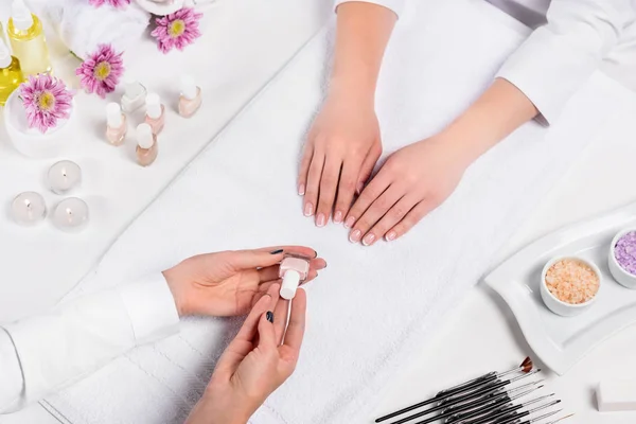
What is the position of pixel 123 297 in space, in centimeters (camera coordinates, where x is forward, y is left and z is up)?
(106, 23, -10)

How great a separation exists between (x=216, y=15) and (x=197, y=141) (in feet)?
0.76

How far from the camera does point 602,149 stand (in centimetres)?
132

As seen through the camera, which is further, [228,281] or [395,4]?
[395,4]

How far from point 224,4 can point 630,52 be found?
0.64 meters

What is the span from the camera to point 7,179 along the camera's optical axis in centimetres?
121

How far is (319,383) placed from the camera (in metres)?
1.09

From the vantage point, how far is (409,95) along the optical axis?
1335mm

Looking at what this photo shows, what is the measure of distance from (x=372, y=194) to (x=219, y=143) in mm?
226

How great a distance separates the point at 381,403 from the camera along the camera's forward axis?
1.10 metres

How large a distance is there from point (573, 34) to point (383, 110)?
1.00ft

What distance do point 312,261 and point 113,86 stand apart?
404mm

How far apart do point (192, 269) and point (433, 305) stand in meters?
0.31

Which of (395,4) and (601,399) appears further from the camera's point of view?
(395,4)

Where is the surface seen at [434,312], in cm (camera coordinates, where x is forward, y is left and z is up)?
(115, -15, -13)

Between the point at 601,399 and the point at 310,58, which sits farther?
the point at 310,58

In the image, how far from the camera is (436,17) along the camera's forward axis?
1.41 meters

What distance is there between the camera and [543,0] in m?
1.44

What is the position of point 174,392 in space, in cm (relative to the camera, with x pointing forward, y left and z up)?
(107, 17, -22)

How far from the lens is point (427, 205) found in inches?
47.6

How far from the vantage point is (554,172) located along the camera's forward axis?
1.28m
